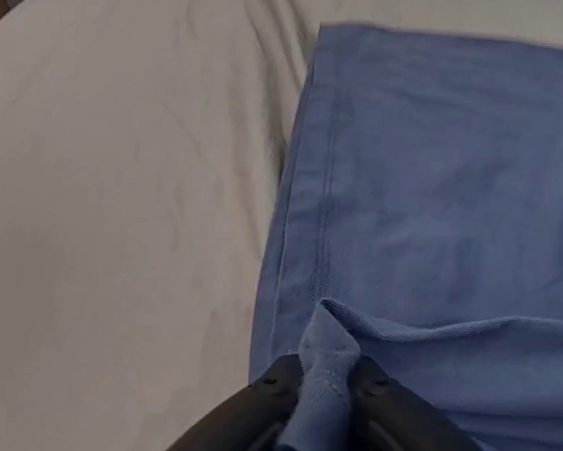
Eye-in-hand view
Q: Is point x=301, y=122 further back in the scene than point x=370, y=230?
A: Yes.
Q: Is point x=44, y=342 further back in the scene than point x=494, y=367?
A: Yes.
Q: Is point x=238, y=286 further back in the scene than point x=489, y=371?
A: Yes.
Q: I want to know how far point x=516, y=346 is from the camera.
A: 14.3 centimeters.
